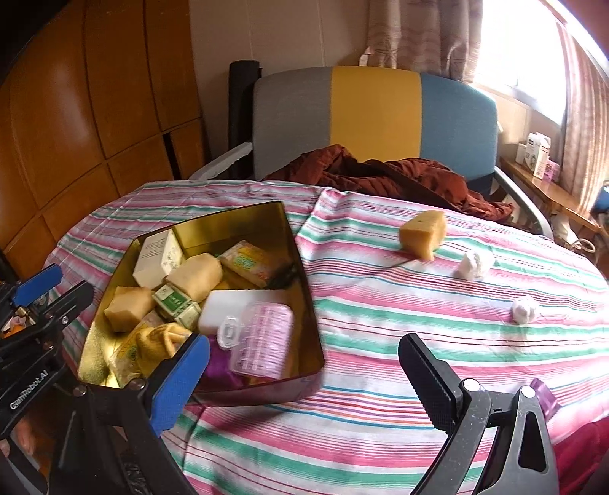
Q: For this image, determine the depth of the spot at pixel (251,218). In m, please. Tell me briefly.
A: Somewhere near 0.36 m.
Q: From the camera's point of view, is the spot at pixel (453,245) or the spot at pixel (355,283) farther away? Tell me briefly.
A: The spot at pixel (453,245) is further.
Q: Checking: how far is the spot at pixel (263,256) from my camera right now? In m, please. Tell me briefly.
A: Close to 0.30 m.
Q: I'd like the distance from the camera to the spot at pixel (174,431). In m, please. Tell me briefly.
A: About 0.16 m.
